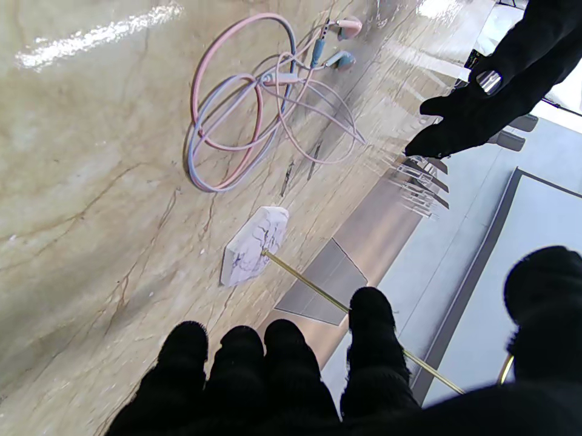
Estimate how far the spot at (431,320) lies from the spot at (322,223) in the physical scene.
336 mm
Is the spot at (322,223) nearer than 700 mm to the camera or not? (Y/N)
Y
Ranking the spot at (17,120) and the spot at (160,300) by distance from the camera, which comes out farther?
the spot at (160,300)
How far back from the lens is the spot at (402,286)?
718 mm
